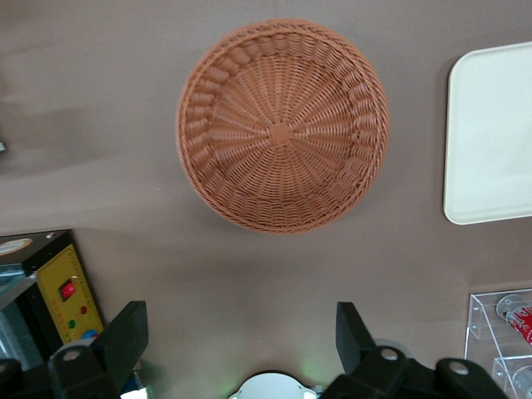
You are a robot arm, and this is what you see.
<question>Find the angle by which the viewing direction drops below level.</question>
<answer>Approx. 71 deg.</answer>
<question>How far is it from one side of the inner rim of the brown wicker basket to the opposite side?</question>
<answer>Approx. 27.5 centimetres.</answer>
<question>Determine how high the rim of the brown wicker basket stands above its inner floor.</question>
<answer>Approx. 4.6 centimetres.</answer>
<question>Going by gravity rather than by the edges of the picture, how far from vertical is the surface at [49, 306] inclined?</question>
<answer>Approx. 1 deg.</answer>
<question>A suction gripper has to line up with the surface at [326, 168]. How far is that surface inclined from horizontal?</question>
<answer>Approx. 2 deg.</answer>
